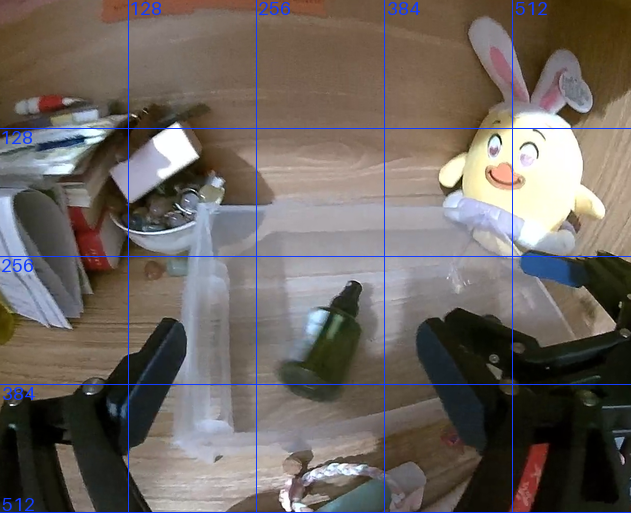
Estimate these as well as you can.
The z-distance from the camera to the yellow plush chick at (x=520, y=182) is 26.3 cm.
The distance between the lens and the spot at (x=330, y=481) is 15.9 cm.
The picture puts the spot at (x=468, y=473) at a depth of 16.3 cm.
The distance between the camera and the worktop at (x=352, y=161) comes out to 34.9 cm.
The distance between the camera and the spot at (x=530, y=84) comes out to 27.5 cm.
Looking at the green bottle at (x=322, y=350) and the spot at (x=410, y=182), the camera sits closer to the green bottle at (x=322, y=350).
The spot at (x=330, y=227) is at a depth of 24.4 cm.
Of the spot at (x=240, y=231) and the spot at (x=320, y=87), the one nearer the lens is the spot at (x=240, y=231).
